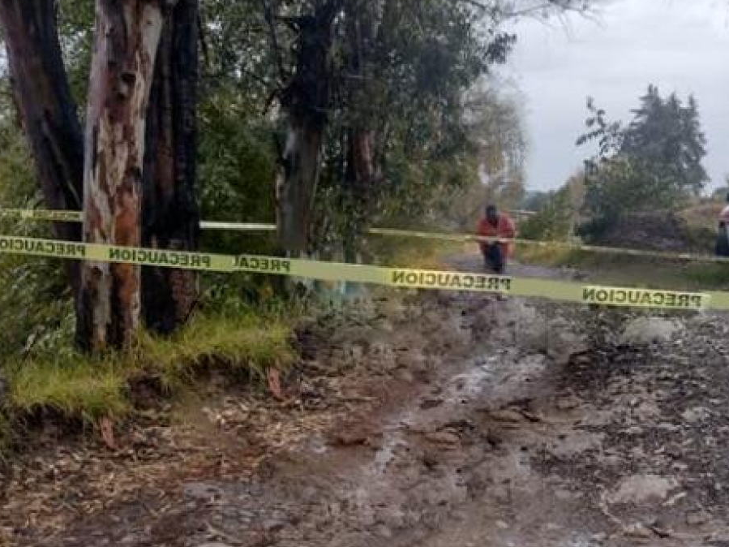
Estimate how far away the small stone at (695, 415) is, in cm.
601.6
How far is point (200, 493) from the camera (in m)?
4.664
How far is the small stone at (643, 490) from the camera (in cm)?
484.4
